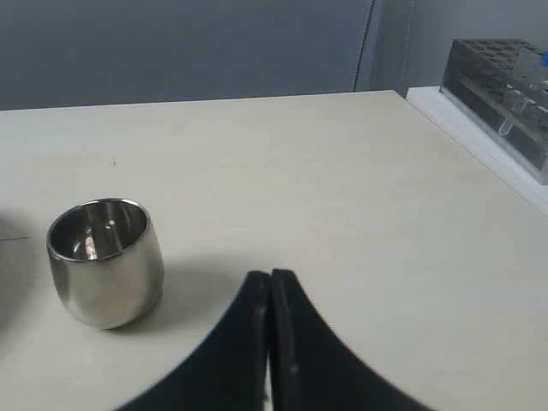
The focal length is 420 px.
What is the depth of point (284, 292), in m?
0.100
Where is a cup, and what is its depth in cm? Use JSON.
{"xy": [105, 263], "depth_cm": 27.1}
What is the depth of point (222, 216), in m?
0.429
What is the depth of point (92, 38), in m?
0.782
